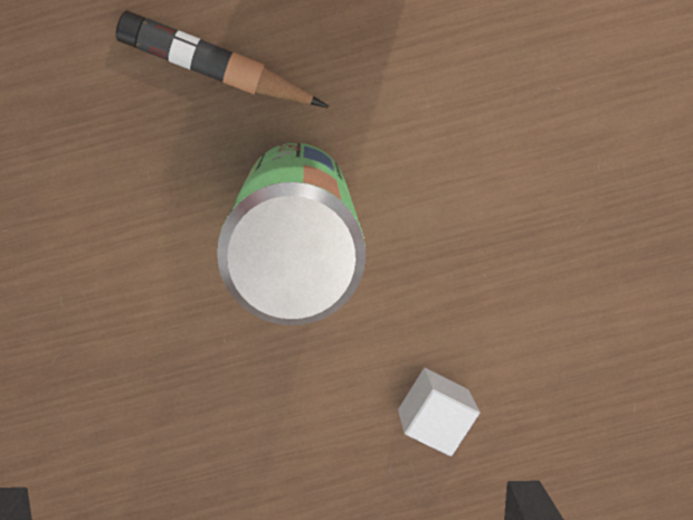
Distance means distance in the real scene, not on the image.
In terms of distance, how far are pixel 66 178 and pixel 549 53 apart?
10.22 inches

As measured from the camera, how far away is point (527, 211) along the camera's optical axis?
15.26 inches

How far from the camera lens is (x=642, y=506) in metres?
0.443

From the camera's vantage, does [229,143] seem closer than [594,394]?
Yes

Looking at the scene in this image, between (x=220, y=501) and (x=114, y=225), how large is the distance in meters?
0.178

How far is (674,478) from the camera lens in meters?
0.439

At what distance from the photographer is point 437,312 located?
15.77 inches

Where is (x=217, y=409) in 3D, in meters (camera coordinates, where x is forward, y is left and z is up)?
(0.409, 0.075, -0.087)

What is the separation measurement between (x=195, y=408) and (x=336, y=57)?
0.696 feet

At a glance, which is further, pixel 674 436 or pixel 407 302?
pixel 674 436

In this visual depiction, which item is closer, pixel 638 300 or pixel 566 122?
pixel 566 122

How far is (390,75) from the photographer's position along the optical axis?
36.4cm

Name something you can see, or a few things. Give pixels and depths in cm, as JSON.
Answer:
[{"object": "can", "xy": [292, 238], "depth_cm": 24.7}, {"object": "marker", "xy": [207, 58], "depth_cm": 34.2}, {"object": "block", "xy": [437, 412], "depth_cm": 38.4}]

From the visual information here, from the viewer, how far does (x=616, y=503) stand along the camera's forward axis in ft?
1.449

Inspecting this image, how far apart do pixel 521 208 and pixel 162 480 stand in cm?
26.2

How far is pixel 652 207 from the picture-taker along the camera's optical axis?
1.283 ft

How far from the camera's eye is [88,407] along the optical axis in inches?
15.92

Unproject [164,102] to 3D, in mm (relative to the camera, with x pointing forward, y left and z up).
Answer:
(361, 93, 81)
